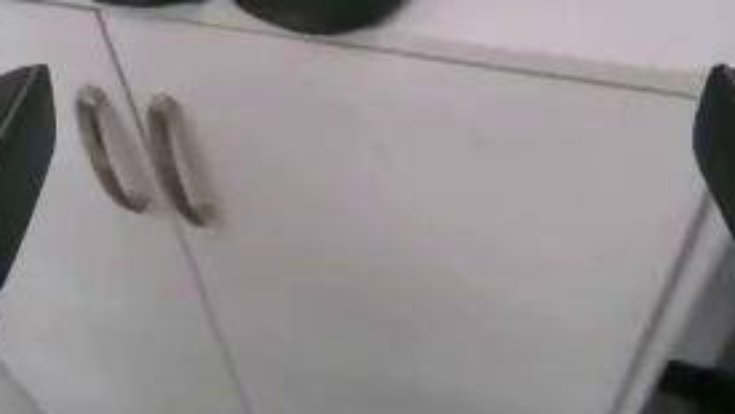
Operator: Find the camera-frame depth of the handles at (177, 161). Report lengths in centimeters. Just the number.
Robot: 49.4
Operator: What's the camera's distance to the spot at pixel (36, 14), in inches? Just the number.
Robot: 16.6
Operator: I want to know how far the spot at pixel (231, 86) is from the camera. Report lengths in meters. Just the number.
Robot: 0.435
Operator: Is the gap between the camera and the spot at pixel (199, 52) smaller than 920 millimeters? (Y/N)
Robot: Y
